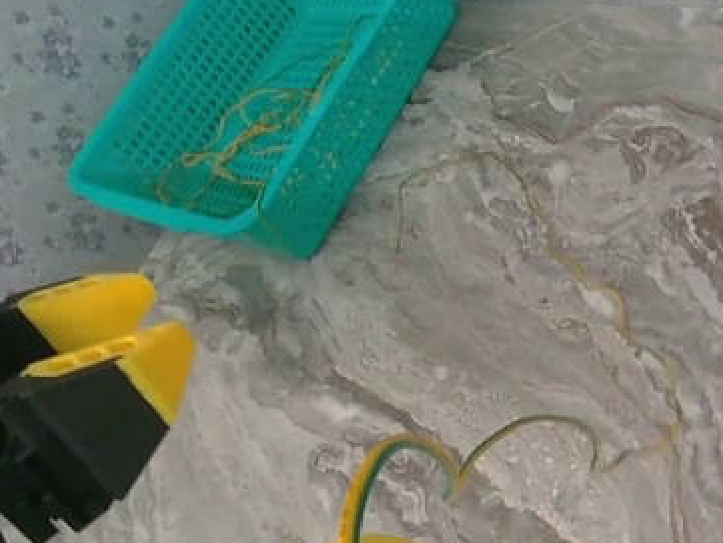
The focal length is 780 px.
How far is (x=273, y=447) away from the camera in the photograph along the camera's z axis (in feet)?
1.87

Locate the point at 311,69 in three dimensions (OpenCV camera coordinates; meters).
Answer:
(-0.050, -0.203, 0.787)

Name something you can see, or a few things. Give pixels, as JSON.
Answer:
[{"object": "pinched strand", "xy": [349, 521]}]

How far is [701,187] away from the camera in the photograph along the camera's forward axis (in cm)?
51.2

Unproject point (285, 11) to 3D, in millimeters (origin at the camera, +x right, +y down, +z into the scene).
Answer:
(-80, -274, 823)

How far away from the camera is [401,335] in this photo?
1.857 feet

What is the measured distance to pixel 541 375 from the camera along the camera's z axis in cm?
49.8

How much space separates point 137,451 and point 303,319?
1.065 feet

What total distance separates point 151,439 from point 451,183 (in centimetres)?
37.8

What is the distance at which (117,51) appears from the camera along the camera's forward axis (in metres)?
0.76

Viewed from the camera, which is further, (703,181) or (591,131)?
(591,131)

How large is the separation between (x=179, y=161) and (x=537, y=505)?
48.5 cm

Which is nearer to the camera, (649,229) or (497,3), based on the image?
(649,229)

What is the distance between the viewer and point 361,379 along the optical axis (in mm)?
562

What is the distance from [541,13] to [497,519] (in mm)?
431

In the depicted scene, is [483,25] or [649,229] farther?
[483,25]

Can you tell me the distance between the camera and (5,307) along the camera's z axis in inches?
14.16

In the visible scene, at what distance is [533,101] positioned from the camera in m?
0.62
